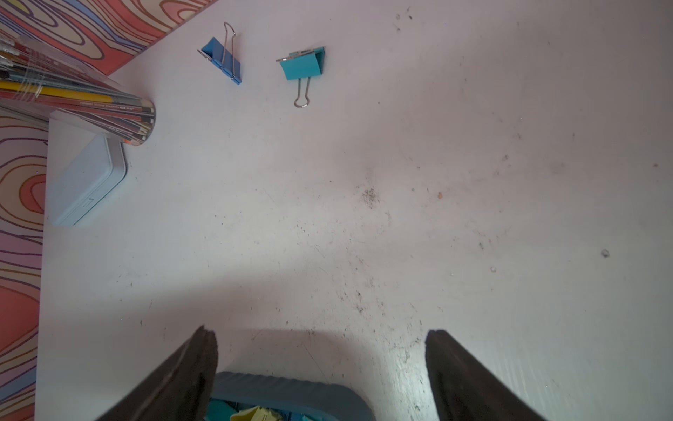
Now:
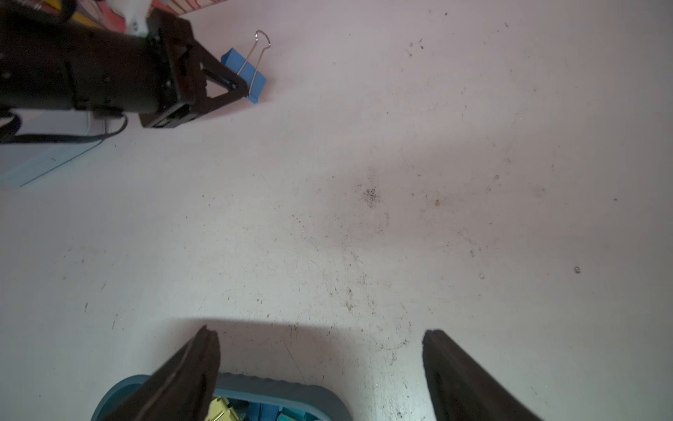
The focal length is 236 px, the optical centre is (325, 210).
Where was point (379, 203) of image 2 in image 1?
[379, 203]
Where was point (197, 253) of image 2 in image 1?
[219, 270]
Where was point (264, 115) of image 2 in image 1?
[258, 127]
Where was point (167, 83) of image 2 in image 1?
moved
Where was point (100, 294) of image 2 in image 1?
[149, 312]
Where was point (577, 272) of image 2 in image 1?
[604, 255]
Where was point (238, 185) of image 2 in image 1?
[244, 202]
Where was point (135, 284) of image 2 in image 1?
[174, 302]
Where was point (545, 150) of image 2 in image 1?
[563, 117]
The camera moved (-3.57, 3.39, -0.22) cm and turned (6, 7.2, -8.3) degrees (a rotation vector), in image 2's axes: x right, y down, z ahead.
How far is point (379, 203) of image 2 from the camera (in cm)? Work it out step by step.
Same point in image 1: (379, 203)
Lens distortion: small
Without the rotation = (379, 203) rotated by (-6, -7.2, 8.3) degrees = (347, 233)
Disparity in x = 347 − 379 = -32 px
Pixels from centre = 347 − 325 = 22 px
Depth = (focal length × move right − pixels from centre × move ahead) ÷ disparity = (236 × (-3.57) − 22 × (-0.22)) ÷ (-32) = (-842.52 − (-4.84)) ÷ (-32) = -837.68 ÷ (-32) = 26.2 cm
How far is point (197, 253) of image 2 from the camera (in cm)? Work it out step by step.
Same point in image 1: (219, 270)
Lens distortion: small
Without the rotation = (219, 270) rotated by (-6, -7.2, 8.3) degrees = (167, 282)
Disparity in x = 167 − 197 = -30 px
Pixels from centre = 167 − 325 = -158 px
Depth = (focal length × move right − pixels from centre × move ahead) ÷ disparity = (236 × (-3.57) − (-158) × (-0.22)) ÷ (-30) = (-842.52 − 34.76) ÷ (-30) = -877.28 ÷ (-30) = 29.2 cm
